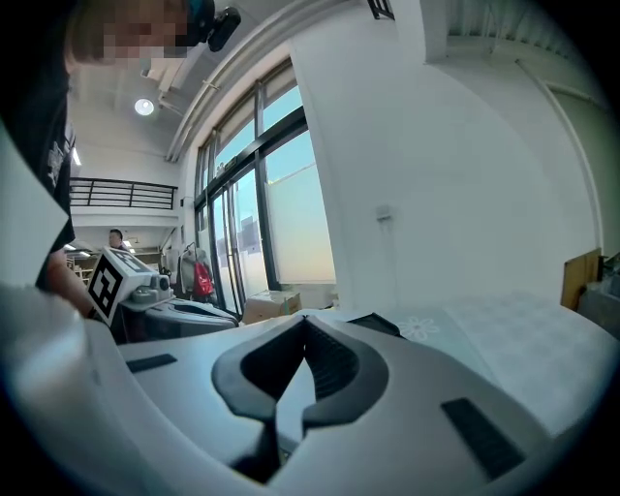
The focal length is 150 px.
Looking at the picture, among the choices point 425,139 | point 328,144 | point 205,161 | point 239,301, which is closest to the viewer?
point 425,139

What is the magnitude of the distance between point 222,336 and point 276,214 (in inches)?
67.26

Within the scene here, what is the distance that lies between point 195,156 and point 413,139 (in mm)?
4769

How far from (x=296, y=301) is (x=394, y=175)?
1216 millimetres

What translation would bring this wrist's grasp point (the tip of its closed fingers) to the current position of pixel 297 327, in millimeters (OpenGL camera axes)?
(-1, -3, 14)

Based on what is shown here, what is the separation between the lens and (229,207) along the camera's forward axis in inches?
85.49

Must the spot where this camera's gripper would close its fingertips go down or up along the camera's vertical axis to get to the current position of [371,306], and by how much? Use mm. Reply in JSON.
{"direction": "down", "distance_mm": 337}

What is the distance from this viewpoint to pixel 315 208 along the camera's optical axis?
1409 millimetres

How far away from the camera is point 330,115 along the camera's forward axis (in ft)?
3.05

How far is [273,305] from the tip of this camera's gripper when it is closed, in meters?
1.13

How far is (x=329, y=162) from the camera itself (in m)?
0.96

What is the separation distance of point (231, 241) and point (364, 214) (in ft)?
6.69

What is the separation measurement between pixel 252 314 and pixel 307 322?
4.437ft

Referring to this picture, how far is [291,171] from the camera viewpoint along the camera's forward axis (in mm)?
1561

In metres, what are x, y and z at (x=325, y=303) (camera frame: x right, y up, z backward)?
(0.183, -0.662, -1.598)

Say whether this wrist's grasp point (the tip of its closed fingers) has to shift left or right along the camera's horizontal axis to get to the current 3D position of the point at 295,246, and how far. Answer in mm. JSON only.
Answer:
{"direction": "left", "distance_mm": 143}

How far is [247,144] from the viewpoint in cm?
195.0

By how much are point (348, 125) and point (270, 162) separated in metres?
1.20

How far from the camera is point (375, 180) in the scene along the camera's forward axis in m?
0.82

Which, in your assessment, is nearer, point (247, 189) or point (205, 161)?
point (247, 189)

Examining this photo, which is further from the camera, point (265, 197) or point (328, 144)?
point (265, 197)

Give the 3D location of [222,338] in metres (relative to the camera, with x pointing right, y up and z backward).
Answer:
(-0.045, -0.048, -0.061)

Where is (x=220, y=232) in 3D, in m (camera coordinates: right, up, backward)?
(-1.604, 0.229, -2.385)

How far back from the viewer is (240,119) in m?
2.16

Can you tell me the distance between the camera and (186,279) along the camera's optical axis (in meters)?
2.15

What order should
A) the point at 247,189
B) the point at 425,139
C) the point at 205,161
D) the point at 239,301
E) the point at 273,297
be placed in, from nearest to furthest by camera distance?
the point at 425,139, the point at 273,297, the point at 247,189, the point at 239,301, the point at 205,161

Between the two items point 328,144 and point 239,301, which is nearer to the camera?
point 328,144
